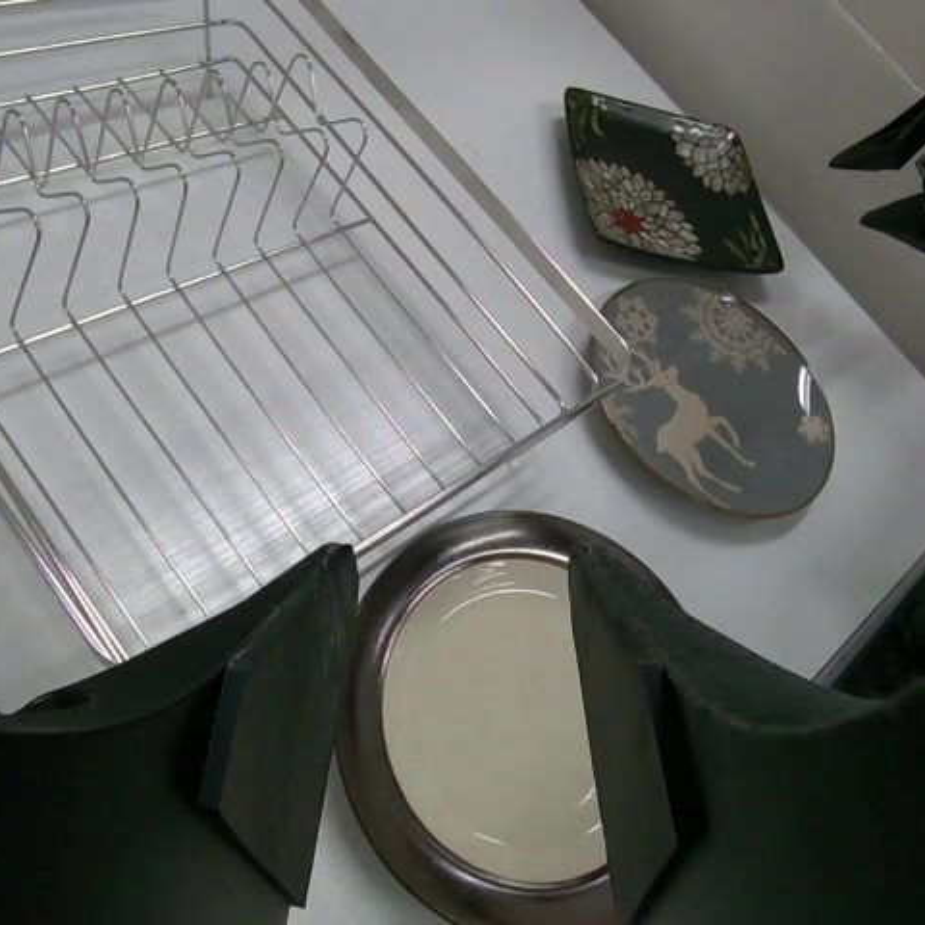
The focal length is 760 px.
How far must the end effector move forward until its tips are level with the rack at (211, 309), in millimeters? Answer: 296 millimeters.
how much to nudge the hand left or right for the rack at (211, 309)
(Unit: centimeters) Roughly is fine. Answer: Left: 17 centimeters.
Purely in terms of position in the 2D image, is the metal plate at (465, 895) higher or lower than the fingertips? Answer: Lower.
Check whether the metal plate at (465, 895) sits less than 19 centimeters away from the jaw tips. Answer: No.
